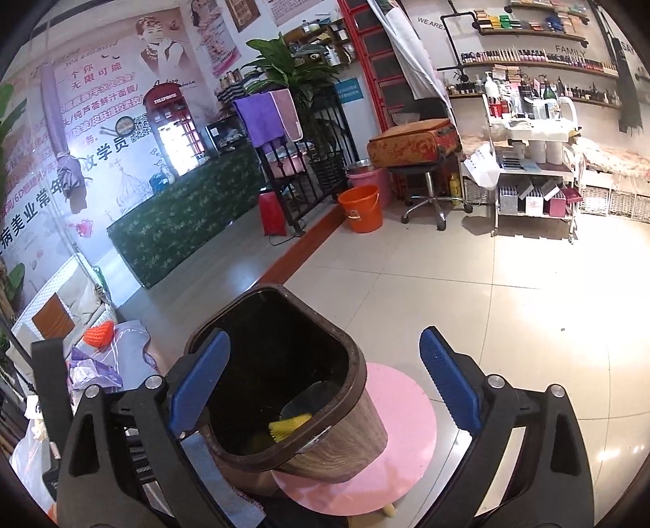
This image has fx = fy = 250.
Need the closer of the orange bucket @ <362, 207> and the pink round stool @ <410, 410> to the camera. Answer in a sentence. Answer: I'd say the pink round stool.
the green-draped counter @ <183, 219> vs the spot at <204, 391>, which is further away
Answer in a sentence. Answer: My answer is the green-draped counter @ <183, 219>.
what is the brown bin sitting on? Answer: The brown bin is sitting on a round pink stool.
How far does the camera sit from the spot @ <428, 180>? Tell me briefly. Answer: About 1.46 m.
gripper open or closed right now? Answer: open
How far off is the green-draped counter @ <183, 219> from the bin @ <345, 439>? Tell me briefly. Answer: 2.47 m
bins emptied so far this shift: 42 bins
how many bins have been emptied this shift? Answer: 42 bins
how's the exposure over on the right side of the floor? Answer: very bright, washed out
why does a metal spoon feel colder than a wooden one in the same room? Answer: Metal conducts heat away from your hand faster than wood does.
